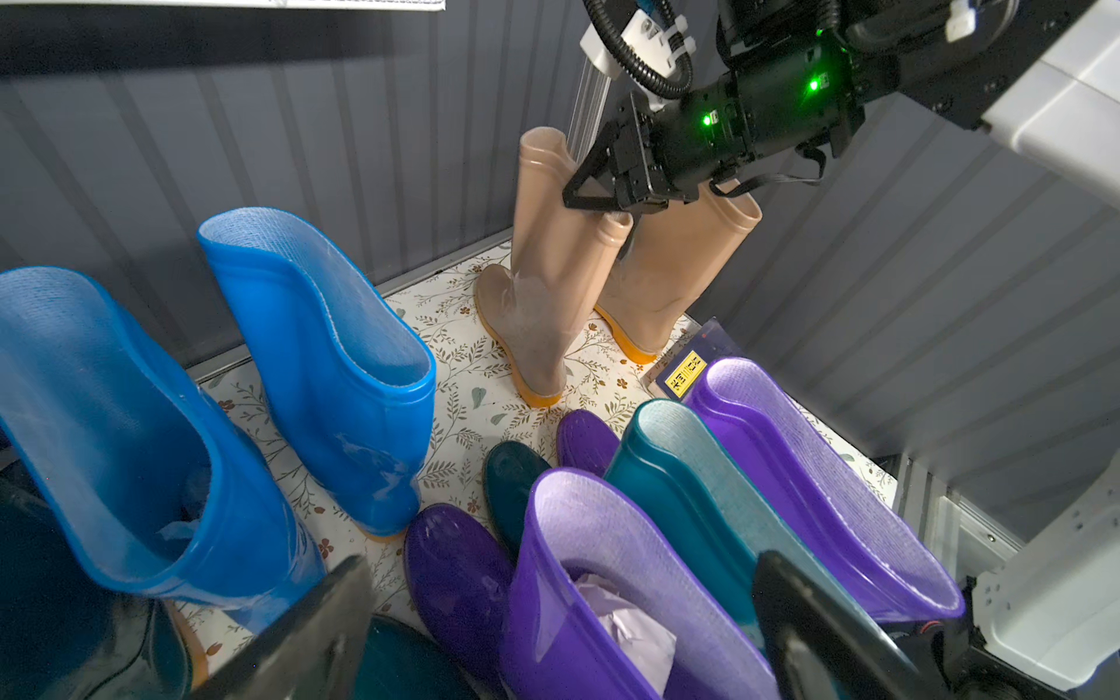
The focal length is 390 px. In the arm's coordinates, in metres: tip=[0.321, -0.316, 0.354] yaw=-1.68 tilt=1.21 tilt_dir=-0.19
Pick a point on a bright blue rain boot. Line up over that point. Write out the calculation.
Bright blue rain boot: pixel (347, 368)
Going straight down, the gripper lands at: (480, 677)
Gap right in the image ~ -0.091 m
Gap up in the image ~ 0.094 m
Image right, in the arm's axes = (cos(yaw), sin(yaw)) = (cos(-1.68), sin(-1.68)) = (-0.109, -0.994)
Image up, in the arm's axes = (-sin(yaw), cos(yaw)) = (0.994, -0.109)
Move = gap right * image right + gap up * image up = -0.091 * (-0.109, -0.994) + 0.094 * (0.994, -0.109) = (0.103, 0.080) m
Goal = tip + move = (0.321, -0.316) + (0.103, 0.080) = (0.424, -0.236) m
Length of the move = sqrt(0.103**2 + 0.080**2) = 0.130 m
Lined up before moving (within 0.02 m)? 0.130 >= 0.02, so no
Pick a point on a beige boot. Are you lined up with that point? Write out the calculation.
Beige boot: pixel (686, 239)
Going straight down, the gripper lands at: (480, 677)
Gap right in the image ~ 0.176 m
Gap up in the image ~ 0.365 m
Image right, in the arm's axes = (cos(yaw), sin(yaw)) = (cos(-1.68), sin(-1.68)) = (-0.109, -0.994)
Image up, in the arm's axes = (-sin(yaw), cos(yaw)) = (0.994, -0.109)
Move = gap right * image right + gap up * image up = 0.176 * (-0.109, -0.994) + 0.365 * (0.994, -0.109) = (0.344, -0.215) m
Goal = tip + move = (0.321, -0.316) + (0.344, -0.215) = (0.665, -0.531) m
Length of the move = sqrt(0.344**2 + (-0.215)**2) = 0.406 m
Lined up (within 0.02 m)? 0.406 >= 0.02, so no
